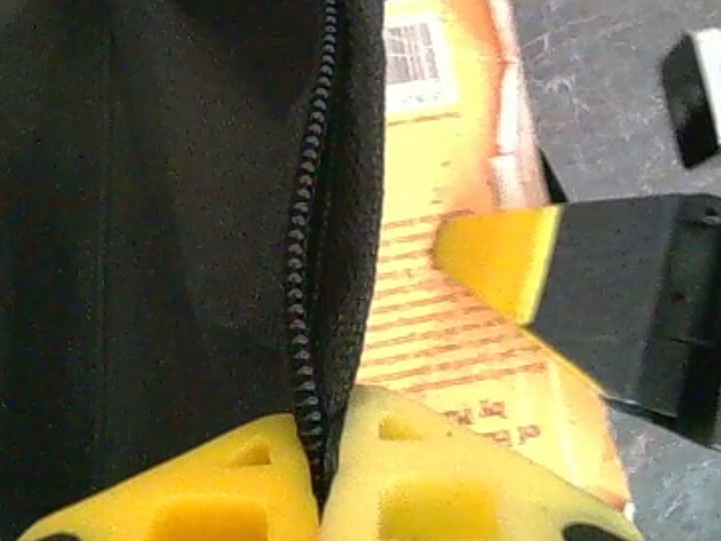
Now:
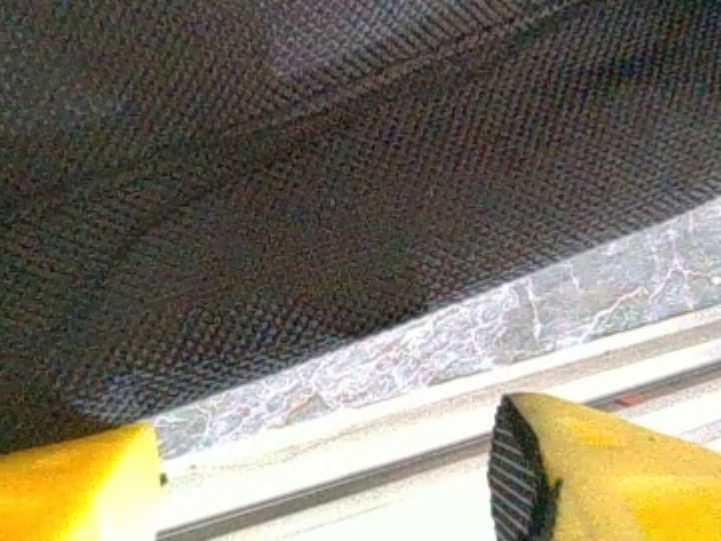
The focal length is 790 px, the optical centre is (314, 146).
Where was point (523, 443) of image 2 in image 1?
on the gripper
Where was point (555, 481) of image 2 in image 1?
on the gripper
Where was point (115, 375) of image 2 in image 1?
moved
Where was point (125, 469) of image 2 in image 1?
on the gripper
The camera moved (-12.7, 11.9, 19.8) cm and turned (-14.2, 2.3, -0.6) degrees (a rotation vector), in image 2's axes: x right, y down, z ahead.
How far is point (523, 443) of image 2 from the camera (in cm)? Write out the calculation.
Match in image 1: it moves with the camera, so can't triangulate
Depth ~ 8.0 cm
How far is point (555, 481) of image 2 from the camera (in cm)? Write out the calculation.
Match in image 1: it moves with the camera, so can't triangulate
Depth ~ 7.1 cm
